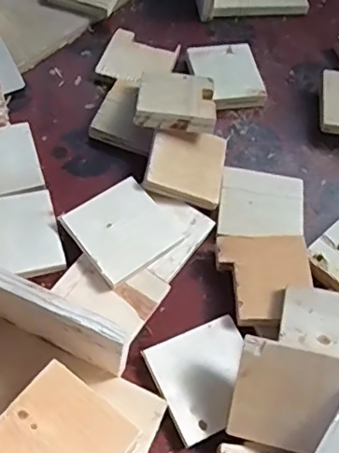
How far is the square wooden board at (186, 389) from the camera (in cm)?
50.8
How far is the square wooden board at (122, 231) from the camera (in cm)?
56.8
